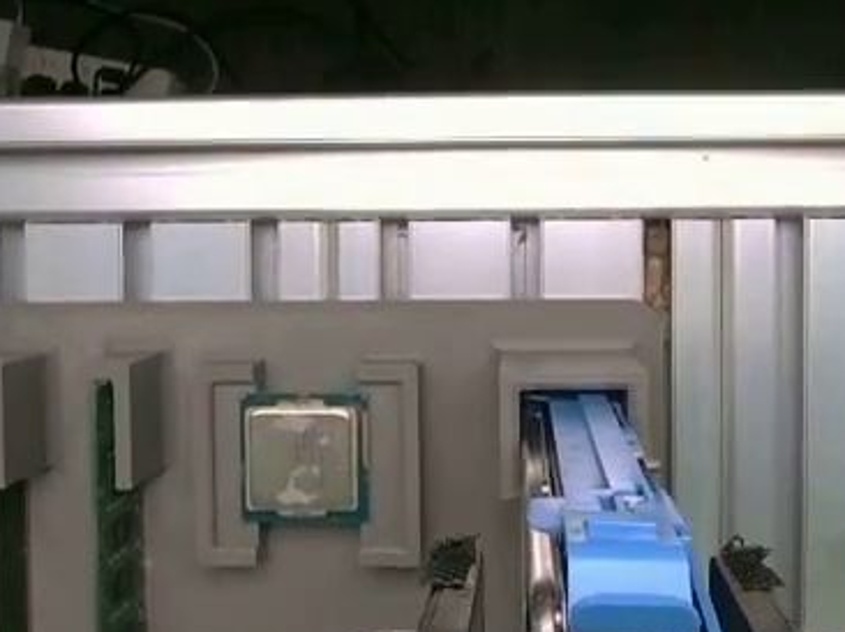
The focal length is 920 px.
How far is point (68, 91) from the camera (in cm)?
107.5
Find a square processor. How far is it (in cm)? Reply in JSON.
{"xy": [305, 474], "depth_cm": 25.9}
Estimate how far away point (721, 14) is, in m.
1.096
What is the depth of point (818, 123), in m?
0.274
